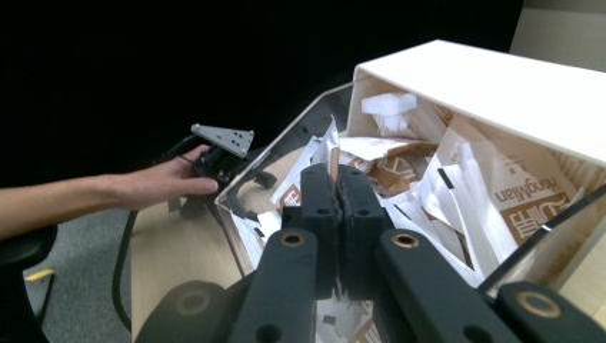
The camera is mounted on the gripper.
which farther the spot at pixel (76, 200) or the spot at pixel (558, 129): The spot at pixel (76, 200).
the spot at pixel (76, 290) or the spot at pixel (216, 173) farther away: The spot at pixel (76, 290).
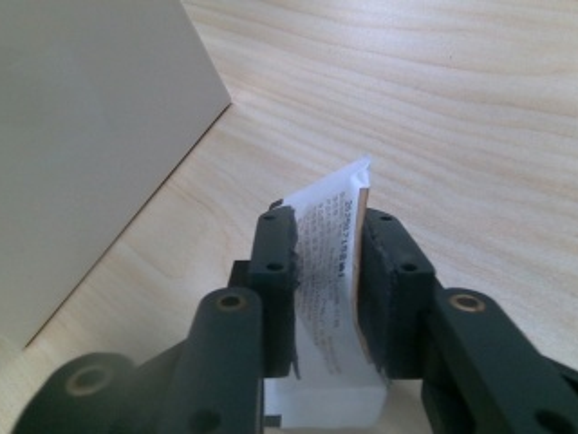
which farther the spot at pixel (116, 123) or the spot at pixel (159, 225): The spot at pixel (159, 225).
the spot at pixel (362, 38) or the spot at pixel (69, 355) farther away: The spot at pixel (362, 38).
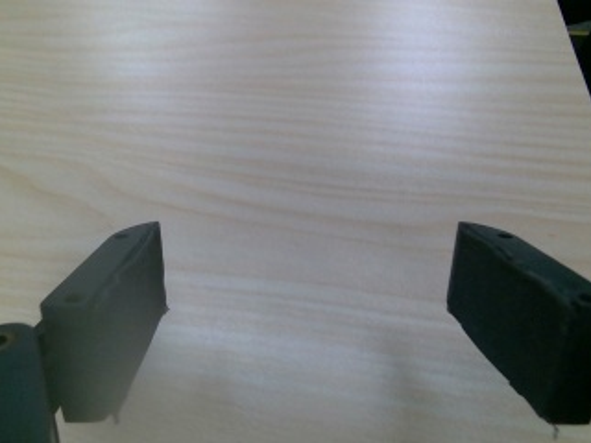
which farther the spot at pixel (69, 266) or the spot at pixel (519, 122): The spot at pixel (519, 122).
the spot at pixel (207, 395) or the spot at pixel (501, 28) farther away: The spot at pixel (501, 28).
